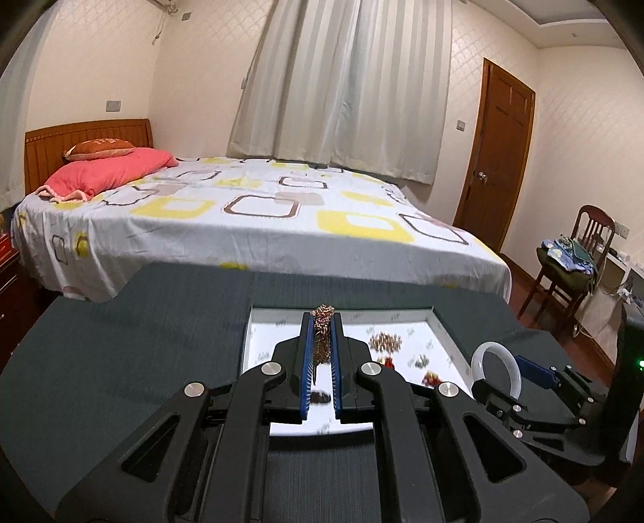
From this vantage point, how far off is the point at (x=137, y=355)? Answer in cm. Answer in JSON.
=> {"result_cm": 26}
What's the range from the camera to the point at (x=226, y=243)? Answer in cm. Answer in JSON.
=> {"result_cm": 55}
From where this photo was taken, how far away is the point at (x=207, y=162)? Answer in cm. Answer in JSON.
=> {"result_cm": 148}
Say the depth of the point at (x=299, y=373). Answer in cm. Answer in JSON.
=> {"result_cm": 8}
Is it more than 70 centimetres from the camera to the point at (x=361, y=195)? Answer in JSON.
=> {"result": true}
